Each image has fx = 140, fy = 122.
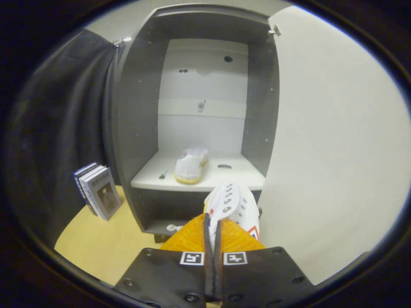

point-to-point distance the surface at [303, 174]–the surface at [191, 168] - 0.219 m
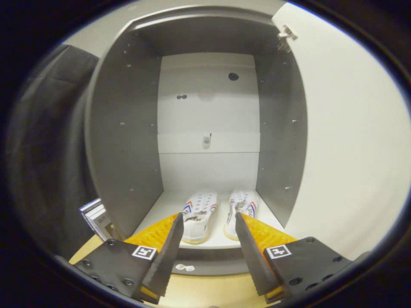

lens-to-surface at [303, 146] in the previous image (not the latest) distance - 0.208 m
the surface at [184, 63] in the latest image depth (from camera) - 0.413 m
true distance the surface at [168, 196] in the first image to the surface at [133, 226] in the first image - 0.232 m
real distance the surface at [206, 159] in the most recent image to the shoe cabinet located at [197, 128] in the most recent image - 0.125 m
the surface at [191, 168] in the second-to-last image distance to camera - 0.284 m
